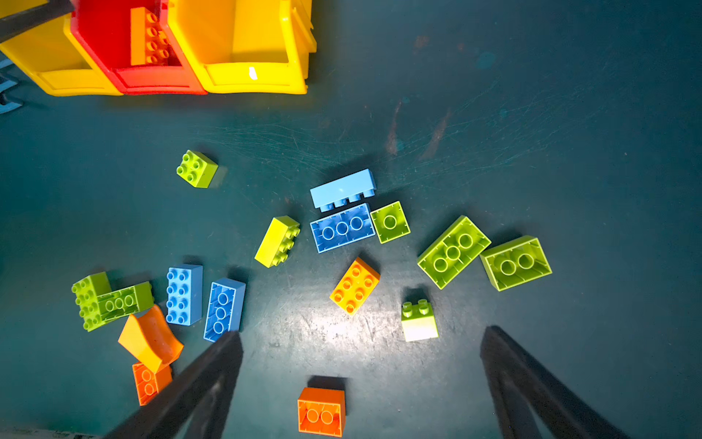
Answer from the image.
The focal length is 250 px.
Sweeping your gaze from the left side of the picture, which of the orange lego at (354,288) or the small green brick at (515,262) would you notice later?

the small green brick

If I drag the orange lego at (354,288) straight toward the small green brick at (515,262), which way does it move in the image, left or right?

right

